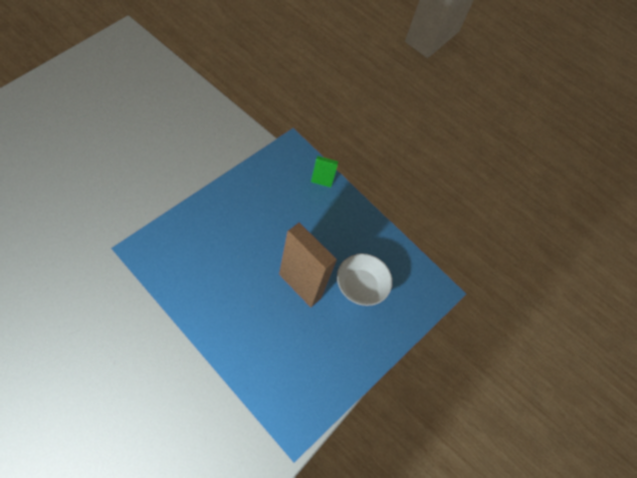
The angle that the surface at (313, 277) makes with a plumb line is 0 degrees.
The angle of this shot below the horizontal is 62 degrees.
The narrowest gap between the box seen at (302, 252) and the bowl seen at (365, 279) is 0.03 meters.
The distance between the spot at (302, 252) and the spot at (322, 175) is 0.24 meters.
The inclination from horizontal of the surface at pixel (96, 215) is 0 degrees.
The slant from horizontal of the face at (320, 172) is 90 degrees.
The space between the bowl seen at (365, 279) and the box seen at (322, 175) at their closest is 0.15 meters.
